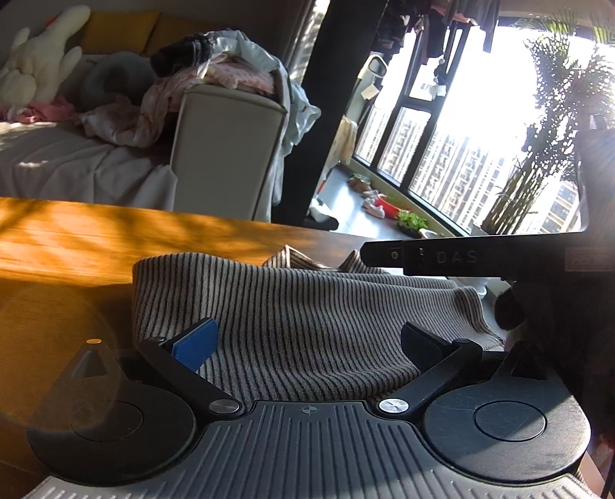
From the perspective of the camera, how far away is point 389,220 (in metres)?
2.41

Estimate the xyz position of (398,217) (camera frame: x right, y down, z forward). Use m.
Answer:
(0.755, -0.305, 2.307)

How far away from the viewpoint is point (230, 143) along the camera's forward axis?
0.60m

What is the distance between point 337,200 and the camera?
7.893 ft

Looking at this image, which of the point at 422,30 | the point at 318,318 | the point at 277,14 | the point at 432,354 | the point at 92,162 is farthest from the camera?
the point at 422,30

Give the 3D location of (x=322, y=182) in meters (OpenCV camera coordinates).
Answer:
(0.086, -0.418, 1.649)

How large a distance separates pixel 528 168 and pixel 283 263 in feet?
5.86

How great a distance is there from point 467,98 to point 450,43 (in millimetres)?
650

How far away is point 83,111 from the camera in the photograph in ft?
2.42

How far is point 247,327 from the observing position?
0.15 metres

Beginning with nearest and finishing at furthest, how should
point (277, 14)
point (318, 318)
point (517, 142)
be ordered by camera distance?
point (318, 318)
point (277, 14)
point (517, 142)

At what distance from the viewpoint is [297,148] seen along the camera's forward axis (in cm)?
114.0

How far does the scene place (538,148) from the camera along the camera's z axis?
4.111ft

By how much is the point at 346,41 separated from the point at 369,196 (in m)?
1.86

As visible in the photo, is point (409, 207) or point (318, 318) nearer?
point (318, 318)

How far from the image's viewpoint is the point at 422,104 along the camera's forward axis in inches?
100.69

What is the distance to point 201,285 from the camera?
0.15 m

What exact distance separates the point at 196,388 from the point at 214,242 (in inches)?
8.39

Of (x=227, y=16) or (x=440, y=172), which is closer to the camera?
(x=227, y=16)

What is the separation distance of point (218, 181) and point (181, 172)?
3.64 inches

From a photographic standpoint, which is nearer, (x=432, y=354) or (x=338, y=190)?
(x=432, y=354)

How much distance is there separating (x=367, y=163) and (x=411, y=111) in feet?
2.98

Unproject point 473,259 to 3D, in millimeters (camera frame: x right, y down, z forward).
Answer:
(80, 3, 123)
